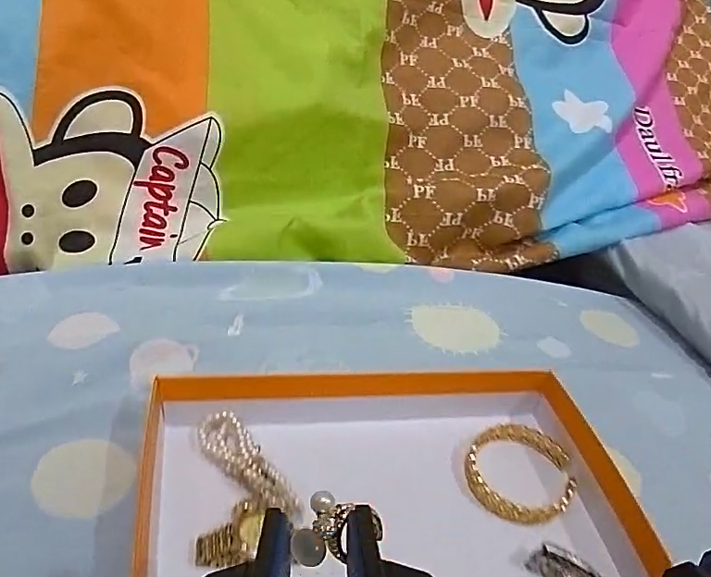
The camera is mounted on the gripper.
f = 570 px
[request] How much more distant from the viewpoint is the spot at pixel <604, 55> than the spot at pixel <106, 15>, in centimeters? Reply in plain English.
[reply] 16.9 centimetres more distance.
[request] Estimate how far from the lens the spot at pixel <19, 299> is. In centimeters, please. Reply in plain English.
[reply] The camera is 32.7 centimetres from the spot at pixel <19, 299>.
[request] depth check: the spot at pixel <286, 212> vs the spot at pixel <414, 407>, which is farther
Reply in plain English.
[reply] The spot at pixel <286, 212> is the farther one.
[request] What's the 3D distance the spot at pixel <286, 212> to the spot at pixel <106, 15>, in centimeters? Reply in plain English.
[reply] Best guess: 21.0 centimetres.
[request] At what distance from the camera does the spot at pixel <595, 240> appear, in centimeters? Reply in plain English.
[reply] I'd say 47.5 centimetres.
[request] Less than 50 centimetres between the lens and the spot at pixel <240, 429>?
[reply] Yes
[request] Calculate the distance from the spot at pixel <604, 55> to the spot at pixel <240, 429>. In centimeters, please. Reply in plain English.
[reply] About 53.5 centimetres, straight-line.
